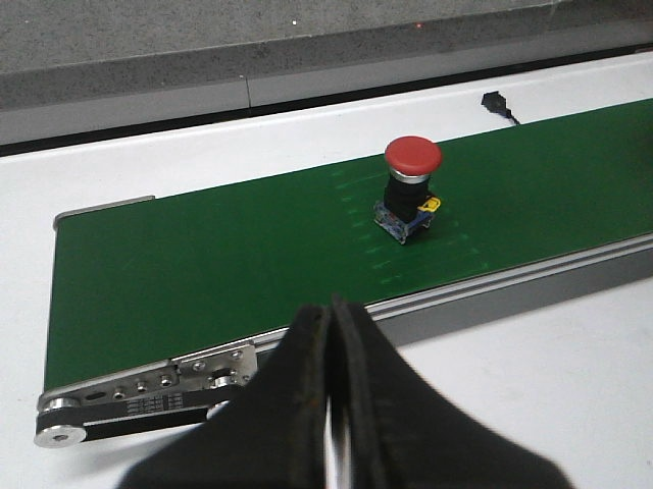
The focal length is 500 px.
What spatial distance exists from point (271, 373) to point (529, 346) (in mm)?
360

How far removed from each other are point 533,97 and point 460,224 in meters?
0.322

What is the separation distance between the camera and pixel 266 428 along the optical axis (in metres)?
0.067

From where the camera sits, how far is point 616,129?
0.467 meters

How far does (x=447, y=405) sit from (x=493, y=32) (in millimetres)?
606

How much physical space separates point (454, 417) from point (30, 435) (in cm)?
38.2

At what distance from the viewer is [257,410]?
72 millimetres

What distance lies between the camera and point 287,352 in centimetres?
9.3

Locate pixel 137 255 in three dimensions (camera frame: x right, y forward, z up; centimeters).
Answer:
(-14.1, 37.3, -2.5)

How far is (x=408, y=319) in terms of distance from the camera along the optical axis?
370mm

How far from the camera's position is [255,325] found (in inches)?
13.09

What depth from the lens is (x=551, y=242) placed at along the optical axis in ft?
1.237

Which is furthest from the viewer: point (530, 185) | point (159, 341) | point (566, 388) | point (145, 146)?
point (145, 146)

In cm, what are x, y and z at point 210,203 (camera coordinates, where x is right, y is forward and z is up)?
(-9.5, 40.9, 1.5)

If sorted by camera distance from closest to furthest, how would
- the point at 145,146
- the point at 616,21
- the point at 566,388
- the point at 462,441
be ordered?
the point at 462,441 < the point at 566,388 < the point at 145,146 < the point at 616,21

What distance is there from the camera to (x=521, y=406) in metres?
0.362

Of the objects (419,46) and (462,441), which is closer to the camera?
(462,441)

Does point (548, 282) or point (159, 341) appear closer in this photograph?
point (159, 341)

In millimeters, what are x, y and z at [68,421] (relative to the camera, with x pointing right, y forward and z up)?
(-148, 288, -114)

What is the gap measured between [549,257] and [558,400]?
0.104 metres

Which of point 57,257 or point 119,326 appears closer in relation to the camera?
point 119,326

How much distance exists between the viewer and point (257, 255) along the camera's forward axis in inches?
14.69

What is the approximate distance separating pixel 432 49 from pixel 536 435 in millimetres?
427
